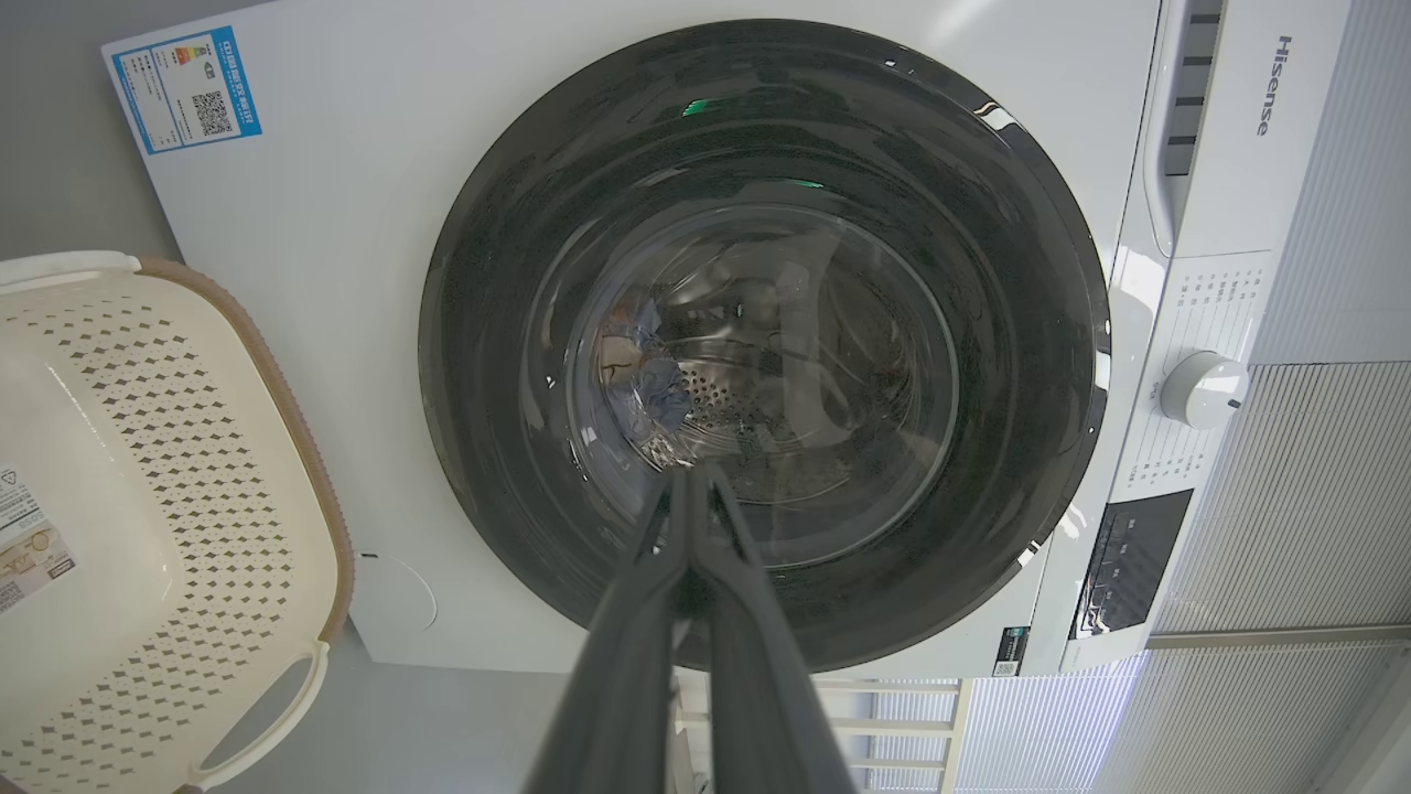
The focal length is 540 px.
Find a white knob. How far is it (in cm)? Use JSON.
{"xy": [1207, 382], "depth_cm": 33.6}
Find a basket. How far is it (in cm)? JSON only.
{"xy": [179, 564], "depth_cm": 38.6}
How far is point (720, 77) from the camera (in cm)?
28.5
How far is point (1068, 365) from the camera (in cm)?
31.5
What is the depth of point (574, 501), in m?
0.410
